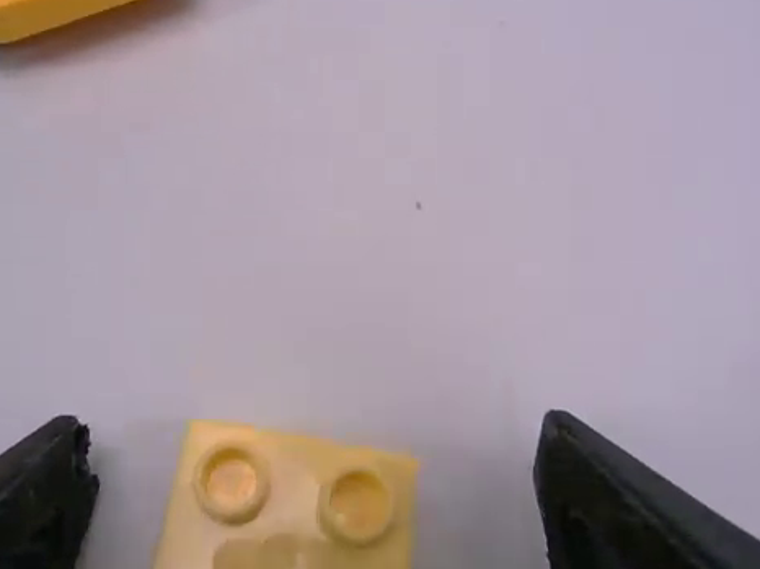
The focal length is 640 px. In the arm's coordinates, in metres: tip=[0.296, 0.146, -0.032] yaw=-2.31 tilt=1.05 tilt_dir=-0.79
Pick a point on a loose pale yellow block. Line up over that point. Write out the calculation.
Loose pale yellow block: pixel (294, 512)
Where the gripper would land: (313, 452)
Offset right in the image ≈ -0.003 m
Offset up in the image ≈ -0.010 m
Image right, in the arm's axes = (cos(yaw), sin(yaw)) = (cos(-2.31), sin(-2.31)) = (-0.674, -0.739)
Image up, in the arm's axes = (-sin(yaw), cos(yaw)) = (0.739, -0.674)
Move = offset right × image right + offset up × image up = -0.003 × (-0.674, -0.739) + (-0.010) × (0.739, -0.674) = (-0.005, 0.009) m
Target = tip + move = (0.296, 0.146) + (-0.005, 0.009) = (0.291, 0.155) m
Distance to move = √((-0.005)² + 0.009²) = 0.010 m
Already lined up (within 0.02 m)? 0.010 < 0.02, so yes
